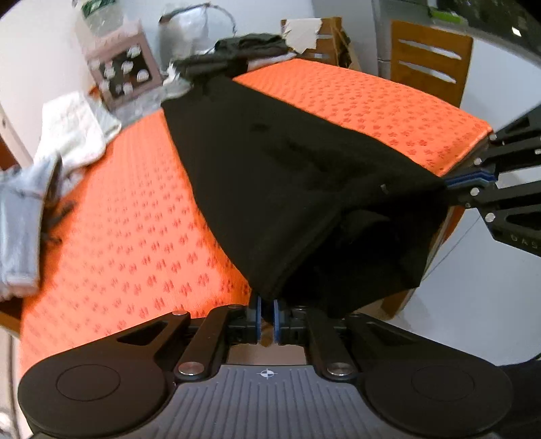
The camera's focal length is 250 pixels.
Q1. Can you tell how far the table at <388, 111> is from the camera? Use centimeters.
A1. 33.9 cm

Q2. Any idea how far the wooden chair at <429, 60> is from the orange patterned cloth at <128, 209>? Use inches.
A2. 47.9 in

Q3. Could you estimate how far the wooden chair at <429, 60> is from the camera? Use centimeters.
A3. 72.9 cm

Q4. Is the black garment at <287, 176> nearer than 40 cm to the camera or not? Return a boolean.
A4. true

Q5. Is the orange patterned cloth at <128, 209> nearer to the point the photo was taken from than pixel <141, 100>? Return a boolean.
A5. true

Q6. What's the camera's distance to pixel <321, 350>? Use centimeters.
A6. 7.0 cm

